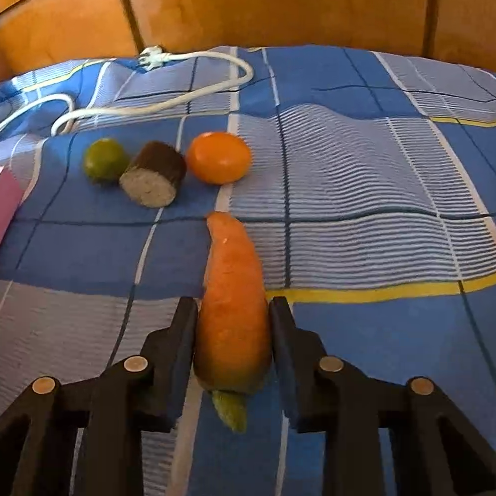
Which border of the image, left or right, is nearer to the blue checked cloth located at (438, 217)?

right

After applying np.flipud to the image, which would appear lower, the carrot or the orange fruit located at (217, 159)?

the orange fruit

